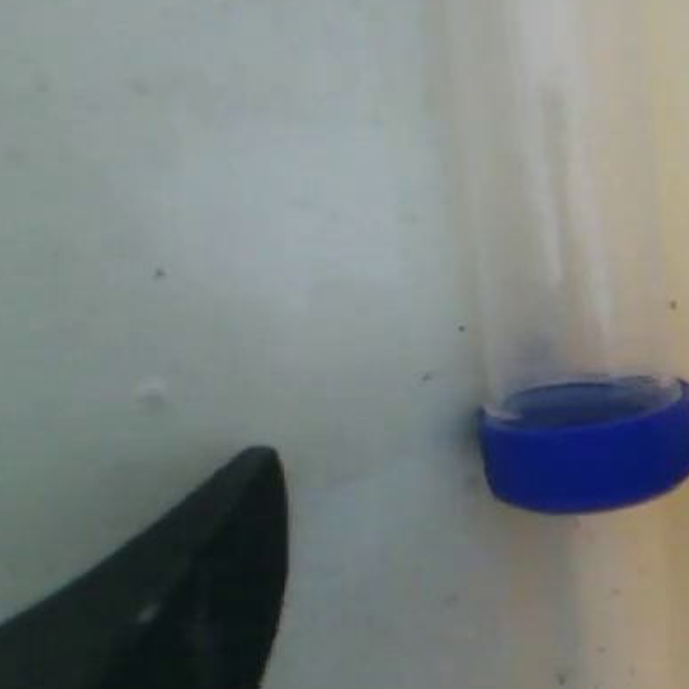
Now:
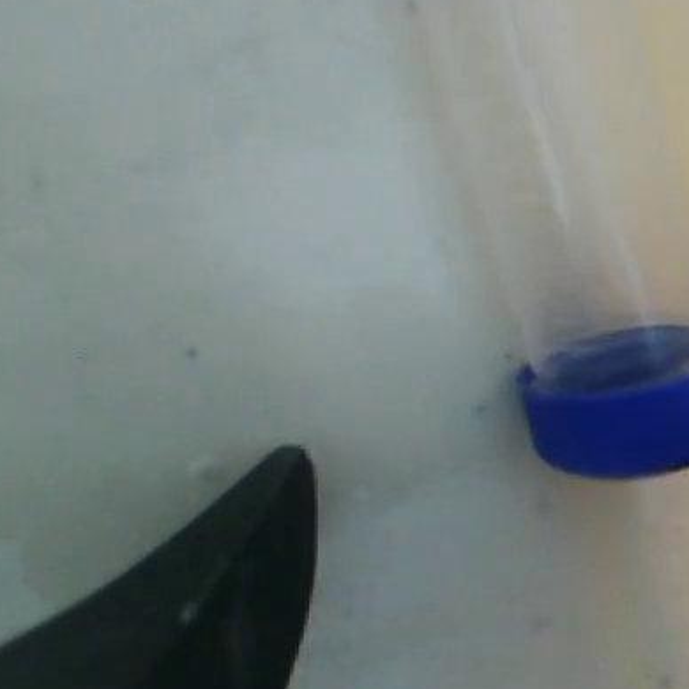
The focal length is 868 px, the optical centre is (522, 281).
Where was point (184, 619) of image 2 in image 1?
on the gripper
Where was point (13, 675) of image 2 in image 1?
on the gripper
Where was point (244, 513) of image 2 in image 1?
on the gripper
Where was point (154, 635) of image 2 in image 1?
on the gripper
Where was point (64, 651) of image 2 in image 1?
on the gripper
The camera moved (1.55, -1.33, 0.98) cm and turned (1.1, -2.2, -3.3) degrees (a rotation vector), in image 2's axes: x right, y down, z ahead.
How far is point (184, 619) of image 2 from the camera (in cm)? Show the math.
Match in image 1: it moves with the camera, so can't triangulate
Depth ≈ 7.5 cm
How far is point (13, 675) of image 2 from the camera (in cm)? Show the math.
Match in image 1: it moves with the camera, so can't triangulate
Depth ≈ 6.5 cm
